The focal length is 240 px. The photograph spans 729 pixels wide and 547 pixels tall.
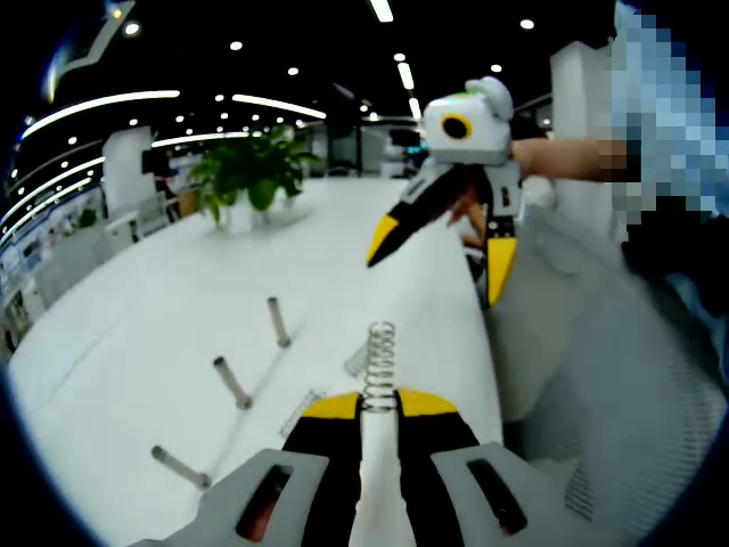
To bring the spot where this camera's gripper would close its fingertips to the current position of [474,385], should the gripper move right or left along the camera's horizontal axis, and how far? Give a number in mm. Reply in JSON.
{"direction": "right", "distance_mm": 91}

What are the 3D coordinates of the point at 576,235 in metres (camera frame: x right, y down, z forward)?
(0.229, -0.048, 0.194)

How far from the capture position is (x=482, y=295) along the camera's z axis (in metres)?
0.33

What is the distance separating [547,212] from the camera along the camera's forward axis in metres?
0.25

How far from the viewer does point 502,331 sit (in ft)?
0.81

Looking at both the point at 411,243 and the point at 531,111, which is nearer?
the point at 411,243

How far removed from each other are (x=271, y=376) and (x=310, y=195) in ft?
3.34

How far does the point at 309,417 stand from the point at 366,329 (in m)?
0.19

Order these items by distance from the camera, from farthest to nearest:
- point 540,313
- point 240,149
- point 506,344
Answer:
1. point 240,149
2. point 506,344
3. point 540,313

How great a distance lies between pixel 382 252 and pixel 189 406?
23.9cm

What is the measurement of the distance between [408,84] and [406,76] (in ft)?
0.91

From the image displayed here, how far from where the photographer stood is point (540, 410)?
0.504 ft

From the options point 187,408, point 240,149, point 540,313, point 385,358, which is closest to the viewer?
point 385,358

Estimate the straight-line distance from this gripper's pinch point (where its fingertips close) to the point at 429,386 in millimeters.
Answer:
102

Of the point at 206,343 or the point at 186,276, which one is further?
the point at 186,276

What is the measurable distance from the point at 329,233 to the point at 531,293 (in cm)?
45.4

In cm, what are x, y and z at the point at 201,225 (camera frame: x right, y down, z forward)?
(-65.3, -20.6, 74.3)

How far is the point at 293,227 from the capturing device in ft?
2.02

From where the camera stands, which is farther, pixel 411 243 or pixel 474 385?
pixel 411 243

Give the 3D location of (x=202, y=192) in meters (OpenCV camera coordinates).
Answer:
(-0.492, -0.252, 0.544)

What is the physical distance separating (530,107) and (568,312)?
512.5 centimetres

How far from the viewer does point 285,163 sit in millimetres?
551

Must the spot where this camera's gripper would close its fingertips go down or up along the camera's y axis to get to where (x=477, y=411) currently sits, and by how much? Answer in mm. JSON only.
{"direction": "down", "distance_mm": 54}

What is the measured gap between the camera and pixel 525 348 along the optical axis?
20.5 cm

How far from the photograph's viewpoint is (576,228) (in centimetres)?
19.7

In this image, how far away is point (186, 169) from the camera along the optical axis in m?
3.67

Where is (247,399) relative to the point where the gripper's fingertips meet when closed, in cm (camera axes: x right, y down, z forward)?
(-11.2, 4.7, 5.7)
